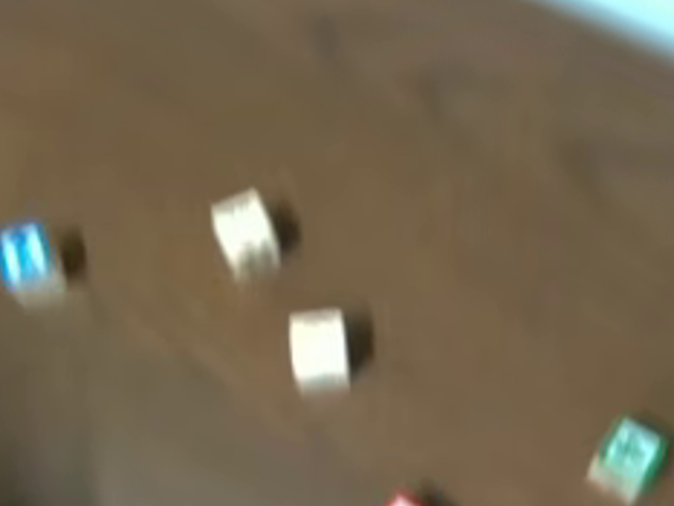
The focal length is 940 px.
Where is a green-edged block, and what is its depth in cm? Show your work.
Pixel: (632, 455)
Edges: (611, 494), (645, 427)
Apparent span = √((645 - 611)² + (494 - 427)²) = 75 px
Real span ≈ 4.1 cm
Distance = focal length · real span / apparent span = 940 · 4.1 / 75 = 51.4 cm
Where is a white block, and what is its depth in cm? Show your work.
Pixel: (316, 328)
Edges: (319, 310), (319, 388)
Apparent span = 388 - 310 = 78 px
Real span ≈ 4.5 cm
Distance = focal length · real span / apparent span = 940 · 4.5 / 78 = 54.2 cm
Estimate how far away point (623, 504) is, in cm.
52.6
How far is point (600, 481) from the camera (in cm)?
53.0
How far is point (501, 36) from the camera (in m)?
0.631
